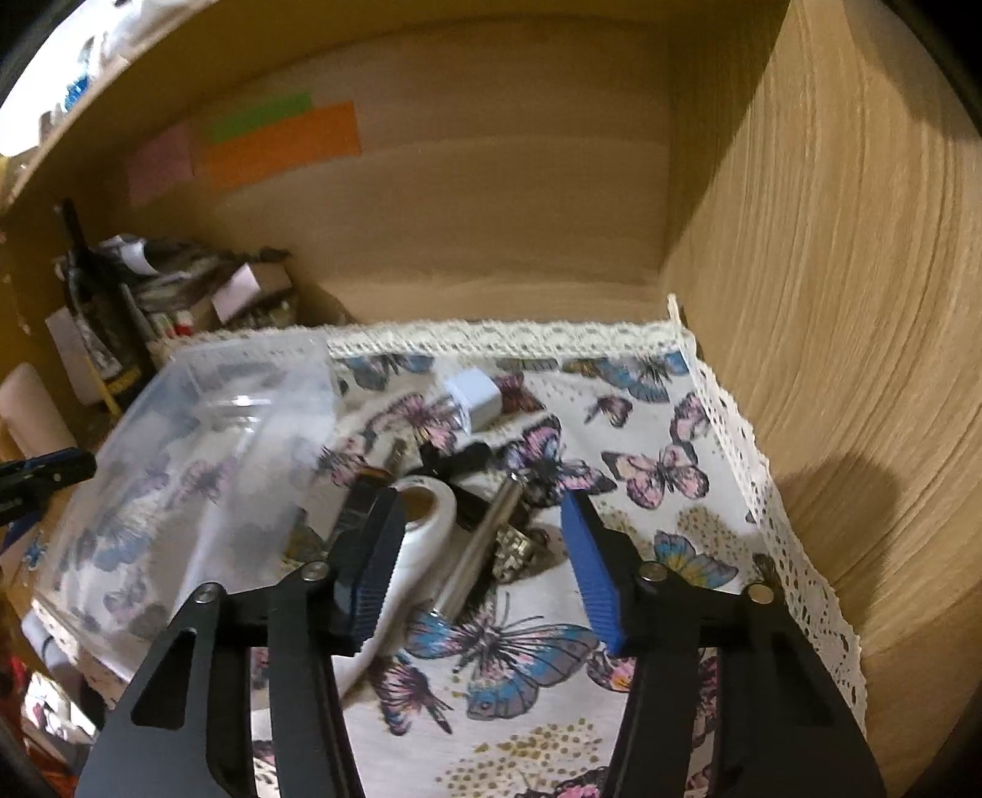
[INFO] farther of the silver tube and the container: The container
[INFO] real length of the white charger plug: 46 millimeters
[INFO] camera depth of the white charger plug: 261 millimeters
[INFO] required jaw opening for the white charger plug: 32 millimeters
